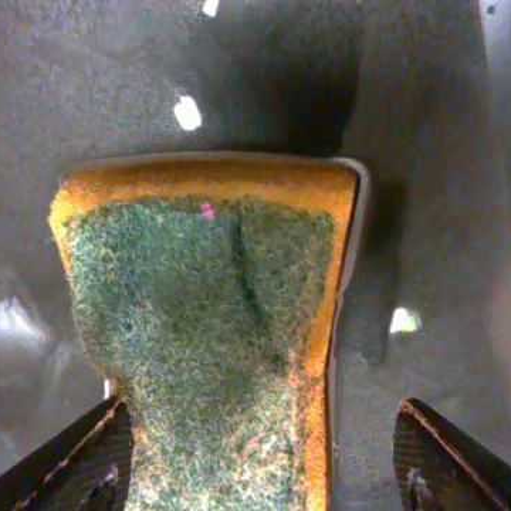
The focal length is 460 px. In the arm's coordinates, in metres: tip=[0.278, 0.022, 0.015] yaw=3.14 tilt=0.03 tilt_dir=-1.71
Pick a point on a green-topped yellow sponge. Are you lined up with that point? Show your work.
Green-topped yellow sponge: at (202, 297)
Spot straight below the gripper: (260, 418)
Error right in the picture ≈ -0.011 m
Error up in the picture ≈ 0.026 m
Picture right, in the arm's axes = (cos(yaw), sin(yaw)) = (cos(3.14), sin(3.14)) = (-1.000, 0.002)
Picture up, in the arm's axes = (-sin(yaw), cos(yaw)) = (-0.002, -1.000)
Move = error right × picture right + error up × picture up = -0.011 × (-1.000, 0.002) + 0.026 × (-0.002, -1.000) = (0.011, -0.026) m
Target = tip + move = (0.278, 0.022) + (0.011, -0.026) = (0.289, -0.004) m
Distance to move = √(0.011² + (-0.026)²) = 0.028 m
Lined up (within 0.02 m)? 0.028 ≥ 0.02, so no
